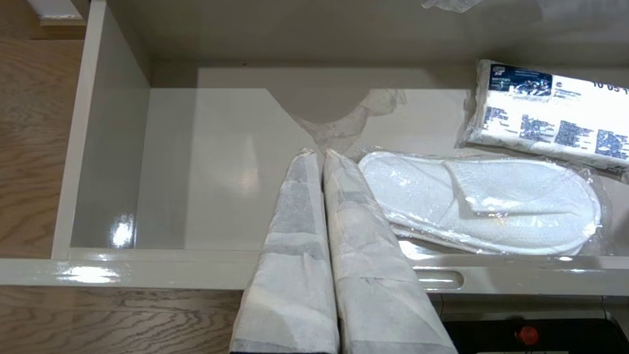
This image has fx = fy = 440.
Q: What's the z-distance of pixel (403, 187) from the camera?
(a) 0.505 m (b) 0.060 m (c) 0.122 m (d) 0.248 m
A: a
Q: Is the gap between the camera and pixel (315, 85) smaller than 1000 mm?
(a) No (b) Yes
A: b
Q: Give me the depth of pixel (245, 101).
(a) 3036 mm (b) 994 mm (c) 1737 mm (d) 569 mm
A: d
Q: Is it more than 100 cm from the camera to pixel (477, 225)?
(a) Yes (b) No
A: b
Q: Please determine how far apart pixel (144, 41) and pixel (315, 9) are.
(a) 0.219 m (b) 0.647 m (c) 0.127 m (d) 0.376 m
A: a
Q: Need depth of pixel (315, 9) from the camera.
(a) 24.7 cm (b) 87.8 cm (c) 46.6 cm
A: c
